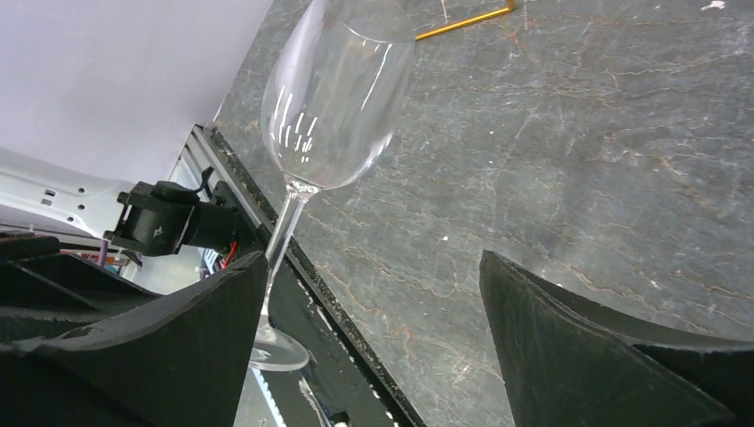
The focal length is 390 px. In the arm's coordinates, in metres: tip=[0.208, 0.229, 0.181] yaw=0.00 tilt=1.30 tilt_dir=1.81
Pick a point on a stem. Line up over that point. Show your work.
Stem: at (302, 190)
Going straight down, the gripper lands at: (528, 297)
Offset right in the picture ≈ -0.044 m
Offset up in the picture ≈ 0.040 m
Picture right, in the arm's axes = (cos(yaw), sin(yaw)) = (cos(0.00), sin(0.00)) = (1.000, 0.000)
Picture up, in the arm's axes = (-sin(yaw), cos(yaw)) = (0.000, 1.000)
Move = offset right × picture right + offset up × picture up = -0.044 × (1.000, 0.000) + 0.040 × (0.000, 1.000) = (-0.044, 0.040) m
Target = tip + move = (0.208, 0.229) + (-0.044, 0.040) = (0.164, 0.269) m
Distance to move = √((-0.044)² + 0.040²) = 0.059 m
Already lined up (within 0.02 m)? 0.059 ≥ 0.02, so no
